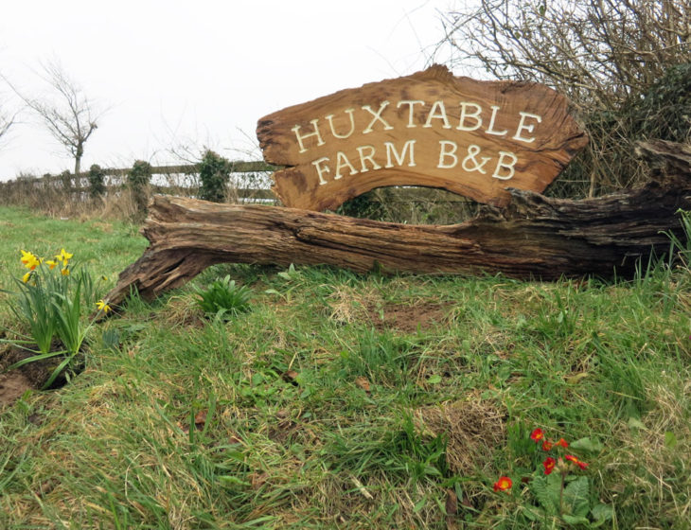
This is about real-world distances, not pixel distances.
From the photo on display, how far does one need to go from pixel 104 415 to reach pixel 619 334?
8.59 feet

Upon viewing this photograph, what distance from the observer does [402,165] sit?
4.14 m

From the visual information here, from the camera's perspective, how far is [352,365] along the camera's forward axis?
2.54 metres

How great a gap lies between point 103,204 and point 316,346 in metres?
13.7

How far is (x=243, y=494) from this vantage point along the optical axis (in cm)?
199

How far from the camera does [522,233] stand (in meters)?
3.45

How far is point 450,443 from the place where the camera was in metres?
2.03

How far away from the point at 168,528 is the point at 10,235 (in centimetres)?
946

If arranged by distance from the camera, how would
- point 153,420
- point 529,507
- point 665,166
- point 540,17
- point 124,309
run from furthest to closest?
point 540,17
point 124,309
point 665,166
point 153,420
point 529,507

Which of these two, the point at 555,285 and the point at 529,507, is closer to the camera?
the point at 529,507

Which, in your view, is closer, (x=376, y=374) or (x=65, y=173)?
(x=376, y=374)

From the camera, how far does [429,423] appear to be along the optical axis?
2.10 meters

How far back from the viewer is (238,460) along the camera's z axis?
6.90ft

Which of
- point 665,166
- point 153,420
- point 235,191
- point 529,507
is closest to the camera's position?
point 529,507

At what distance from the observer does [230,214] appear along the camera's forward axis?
389 cm

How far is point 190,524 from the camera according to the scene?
6.18 feet

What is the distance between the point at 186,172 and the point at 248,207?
23.3 ft

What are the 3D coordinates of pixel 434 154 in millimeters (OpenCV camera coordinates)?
(740, -922, 4066)

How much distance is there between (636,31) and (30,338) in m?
5.50

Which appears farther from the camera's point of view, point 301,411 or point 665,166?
point 665,166

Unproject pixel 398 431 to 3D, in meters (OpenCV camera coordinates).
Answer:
(0.22, 0.70, 2.04)

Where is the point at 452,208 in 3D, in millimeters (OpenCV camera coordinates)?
(1224, -642, 5543)

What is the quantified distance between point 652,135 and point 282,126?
3252 millimetres
